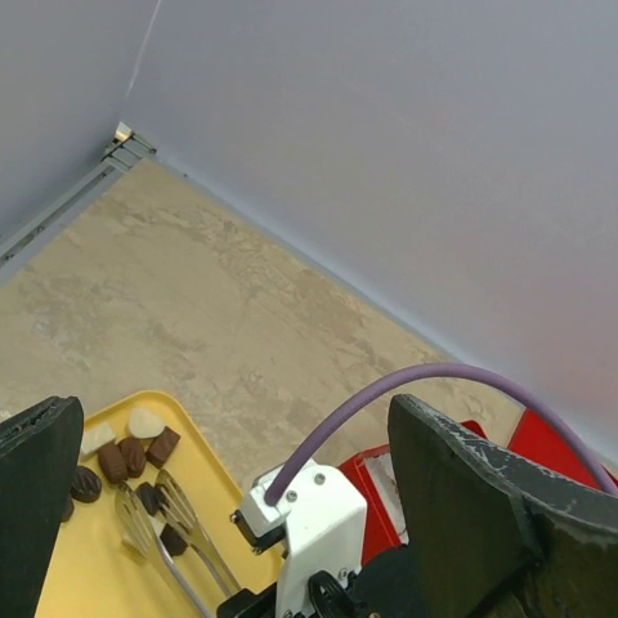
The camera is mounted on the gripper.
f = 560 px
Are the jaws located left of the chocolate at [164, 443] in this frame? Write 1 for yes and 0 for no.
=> 0
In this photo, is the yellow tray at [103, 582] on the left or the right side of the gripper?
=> left
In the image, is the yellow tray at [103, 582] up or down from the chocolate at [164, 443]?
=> down
